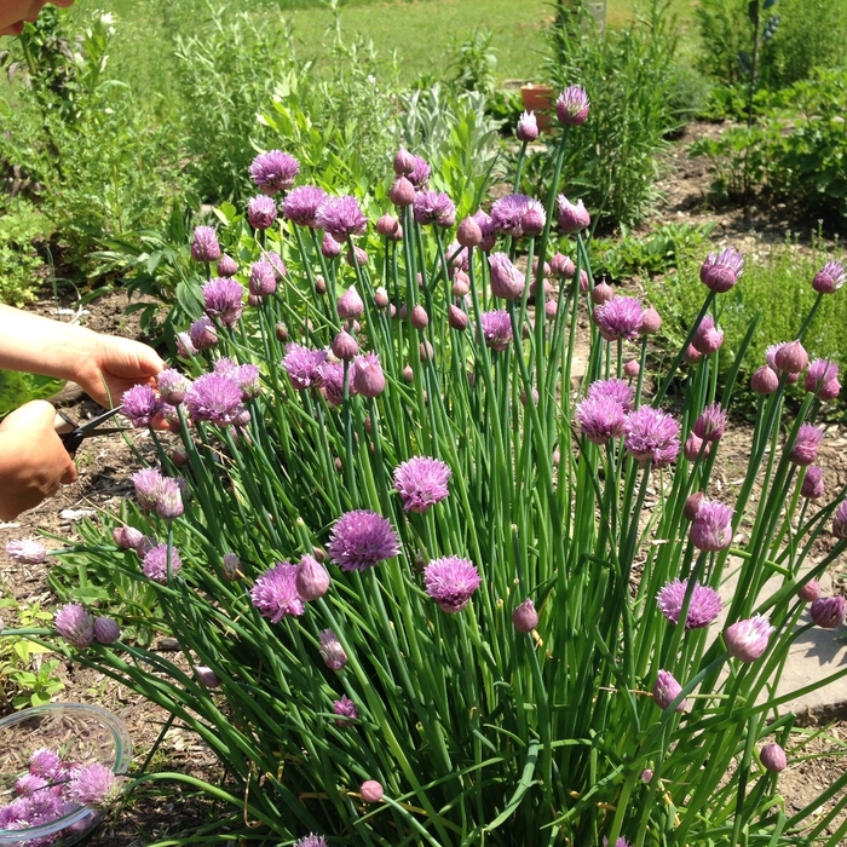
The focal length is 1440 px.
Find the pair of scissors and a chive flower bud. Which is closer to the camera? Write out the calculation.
Pair of scissors: pixel (84, 430), depth ≈ 106.0 cm
Chive flower bud: pixel (748, 638), depth ≈ 73.2 cm
Comparison: 73.2 < 106.0
Closer to the camera: chive flower bud
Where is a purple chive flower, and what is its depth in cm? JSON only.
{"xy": [362, 540], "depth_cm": 75.5}
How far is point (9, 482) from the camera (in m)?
1.01
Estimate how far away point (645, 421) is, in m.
0.77
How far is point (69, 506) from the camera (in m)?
1.45
